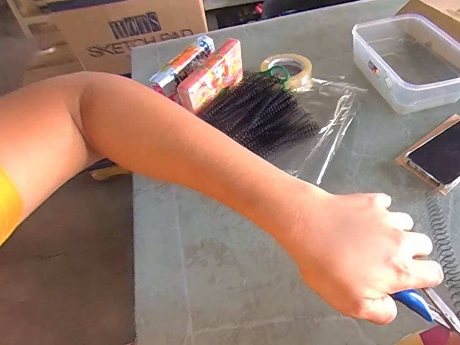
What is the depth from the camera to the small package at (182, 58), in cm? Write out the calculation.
Opposite edges: (153, 86), (210, 37)
Physical size across the line of sight ≈ 12.4 cm
Size in the image = sqrt((210 - 153)^2 + (86 - 37)^2) = 75 px
Focal length ≈ 310 px
Depth = focal length * physical size / size in the image = 310 * 12.4 / 75 = 51.3 cm
